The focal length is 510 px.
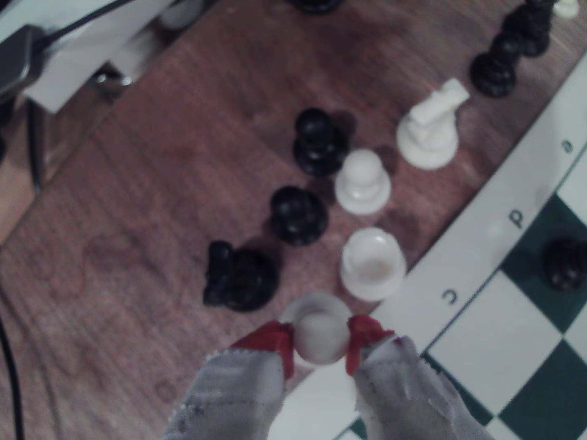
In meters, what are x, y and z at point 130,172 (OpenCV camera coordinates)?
(-0.061, -0.018, 0.181)

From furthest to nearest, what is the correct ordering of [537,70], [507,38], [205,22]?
[205,22], [537,70], [507,38]

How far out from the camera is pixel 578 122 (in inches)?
6.38

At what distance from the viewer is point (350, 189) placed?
0.527ft

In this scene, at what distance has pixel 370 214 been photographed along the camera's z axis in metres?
0.17

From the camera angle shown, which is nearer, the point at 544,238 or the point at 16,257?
the point at 544,238

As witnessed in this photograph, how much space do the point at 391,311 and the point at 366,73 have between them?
0.09m

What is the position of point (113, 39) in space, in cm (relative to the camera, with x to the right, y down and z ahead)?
(-9.2, -9.3, 22.5)

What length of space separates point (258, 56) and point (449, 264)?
10.4 cm

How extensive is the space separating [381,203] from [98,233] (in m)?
0.10

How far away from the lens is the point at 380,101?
17.4 cm

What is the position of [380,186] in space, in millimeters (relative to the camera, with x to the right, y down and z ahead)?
(28, -11, 159)

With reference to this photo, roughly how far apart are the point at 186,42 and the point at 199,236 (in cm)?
8.0

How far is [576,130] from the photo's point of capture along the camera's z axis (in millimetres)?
162

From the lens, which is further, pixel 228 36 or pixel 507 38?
pixel 228 36

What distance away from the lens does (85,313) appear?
6.83 inches

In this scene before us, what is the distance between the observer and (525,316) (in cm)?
15.3

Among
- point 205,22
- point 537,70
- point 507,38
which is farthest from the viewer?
point 205,22

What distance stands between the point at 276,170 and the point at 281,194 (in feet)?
0.11

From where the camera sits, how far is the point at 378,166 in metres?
0.14

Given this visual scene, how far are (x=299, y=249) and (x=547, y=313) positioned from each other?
0.09m

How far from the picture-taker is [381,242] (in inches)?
5.20

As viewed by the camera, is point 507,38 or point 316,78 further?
point 316,78
